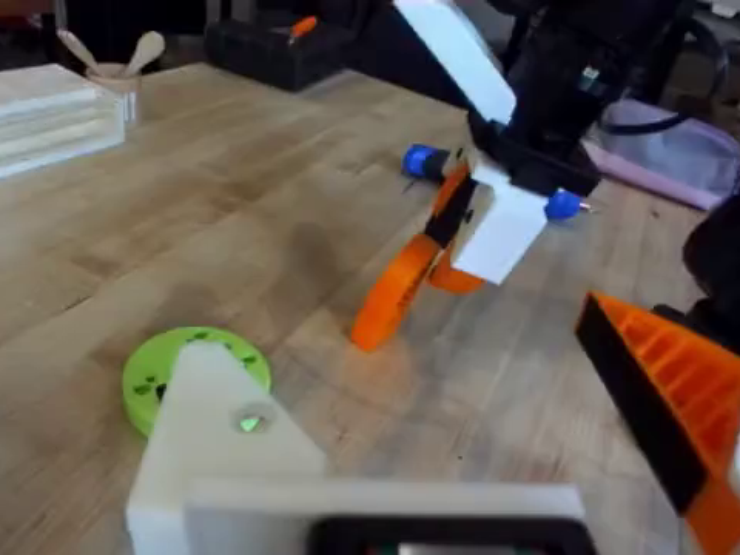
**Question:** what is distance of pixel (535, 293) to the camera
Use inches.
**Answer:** approx. 22.0 inches

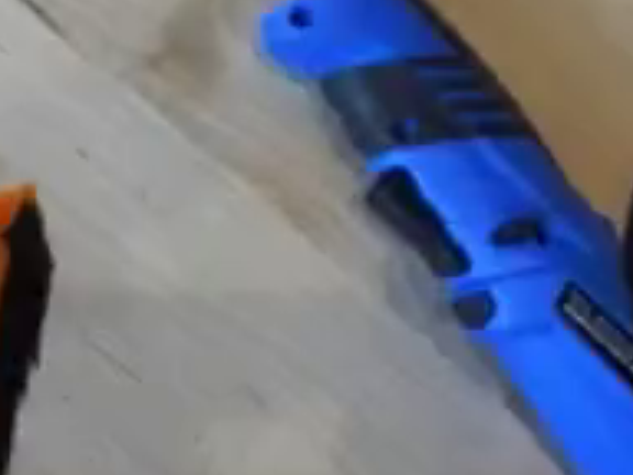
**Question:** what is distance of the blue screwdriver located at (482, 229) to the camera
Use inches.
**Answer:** approx. 13.6 inches

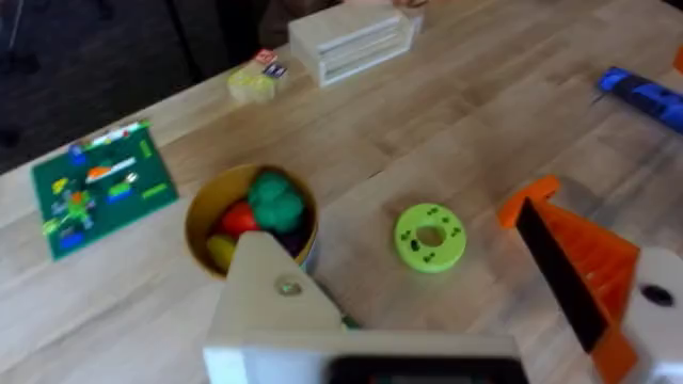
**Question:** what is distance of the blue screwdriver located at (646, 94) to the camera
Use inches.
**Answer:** approx. 24.9 inches

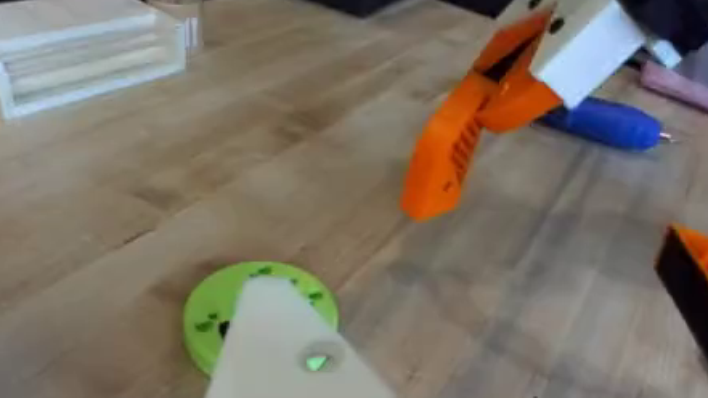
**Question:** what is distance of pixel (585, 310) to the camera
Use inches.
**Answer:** approx. 16.9 inches

